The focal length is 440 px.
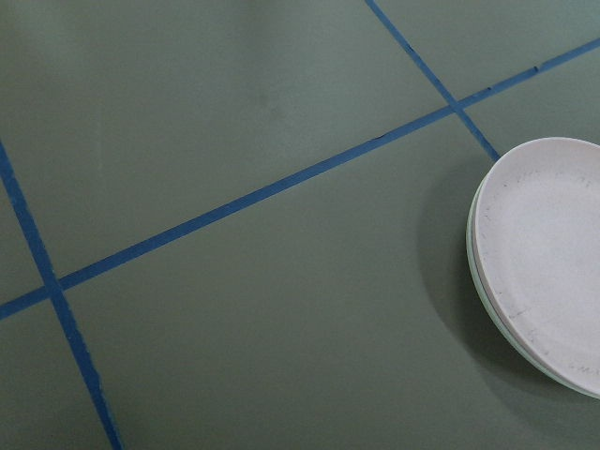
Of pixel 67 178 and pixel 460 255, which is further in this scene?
pixel 460 255

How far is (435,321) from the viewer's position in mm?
354

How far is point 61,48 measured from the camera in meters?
0.394

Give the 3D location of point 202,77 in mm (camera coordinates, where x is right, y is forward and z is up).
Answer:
(-92, 407, 140)

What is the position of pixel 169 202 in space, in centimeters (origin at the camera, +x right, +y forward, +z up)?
(-10.7, 35.7, 2.1)

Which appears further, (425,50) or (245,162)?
(425,50)

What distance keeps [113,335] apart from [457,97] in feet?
1.273

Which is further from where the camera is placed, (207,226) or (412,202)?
(412,202)

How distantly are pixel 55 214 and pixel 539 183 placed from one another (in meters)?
0.414

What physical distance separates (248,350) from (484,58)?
396 millimetres

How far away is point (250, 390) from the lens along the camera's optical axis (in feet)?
1.027

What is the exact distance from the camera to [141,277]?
1.085ft

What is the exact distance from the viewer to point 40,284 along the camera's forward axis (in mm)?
319

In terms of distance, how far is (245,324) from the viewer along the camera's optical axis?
0.329 metres

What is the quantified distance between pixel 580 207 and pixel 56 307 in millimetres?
448

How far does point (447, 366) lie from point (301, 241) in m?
0.152

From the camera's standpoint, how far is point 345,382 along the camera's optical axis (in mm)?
325

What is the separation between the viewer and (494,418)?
0.333 m

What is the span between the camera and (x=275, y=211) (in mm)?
368

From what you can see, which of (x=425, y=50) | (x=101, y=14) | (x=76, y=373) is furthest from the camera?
(x=425, y=50)

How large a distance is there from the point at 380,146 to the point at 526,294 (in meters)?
0.181

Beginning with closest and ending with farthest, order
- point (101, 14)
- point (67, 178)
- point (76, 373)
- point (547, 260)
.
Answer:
point (76, 373) → point (67, 178) → point (547, 260) → point (101, 14)

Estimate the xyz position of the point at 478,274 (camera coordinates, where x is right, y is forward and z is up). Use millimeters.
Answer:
(141, 344, -37)
